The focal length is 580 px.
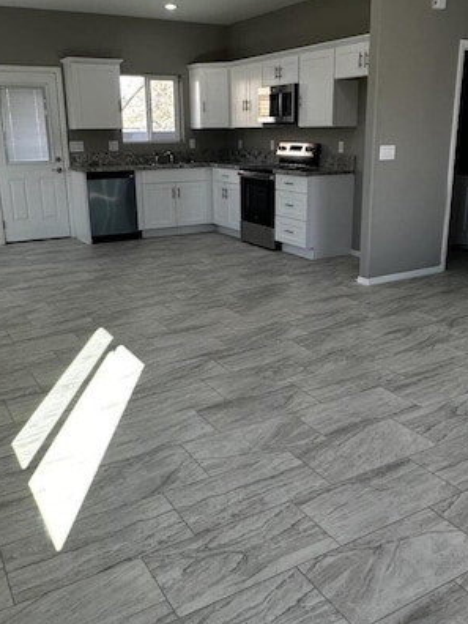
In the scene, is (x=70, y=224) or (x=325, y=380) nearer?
(x=325, y=380)

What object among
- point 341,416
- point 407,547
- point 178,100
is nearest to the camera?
point 407,547

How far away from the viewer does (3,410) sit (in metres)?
3.20

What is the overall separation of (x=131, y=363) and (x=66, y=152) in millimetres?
4656

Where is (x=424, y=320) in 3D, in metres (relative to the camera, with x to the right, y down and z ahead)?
(1.44, 0.06, 4.36)

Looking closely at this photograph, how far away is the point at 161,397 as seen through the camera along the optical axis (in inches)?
129

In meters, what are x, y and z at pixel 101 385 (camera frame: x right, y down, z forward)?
(-0.78, 0.43, 3.46)

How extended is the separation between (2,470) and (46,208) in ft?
18.2

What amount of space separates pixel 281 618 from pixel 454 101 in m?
4.77

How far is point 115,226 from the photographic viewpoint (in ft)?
24.2

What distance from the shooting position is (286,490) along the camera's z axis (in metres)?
2.43

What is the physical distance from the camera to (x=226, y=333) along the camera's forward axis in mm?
4233

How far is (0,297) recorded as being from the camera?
5265 millimetres

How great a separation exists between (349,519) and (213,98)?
656 centimetres

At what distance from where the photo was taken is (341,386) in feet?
11.0

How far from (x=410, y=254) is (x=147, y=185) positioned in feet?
11.7

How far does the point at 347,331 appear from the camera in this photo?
4.18 meters

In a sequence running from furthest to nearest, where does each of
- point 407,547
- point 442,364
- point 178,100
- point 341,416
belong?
point 178,100 → point 442,364 → point 341,416 → point 407,547

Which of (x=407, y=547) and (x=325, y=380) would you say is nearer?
(x=407, y=547)

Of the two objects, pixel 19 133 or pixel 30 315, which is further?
pixel 19 133

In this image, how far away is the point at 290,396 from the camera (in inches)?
128

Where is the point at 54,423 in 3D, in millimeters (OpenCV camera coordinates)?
(-929, 574, 3054)

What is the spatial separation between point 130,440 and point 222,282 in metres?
2.83
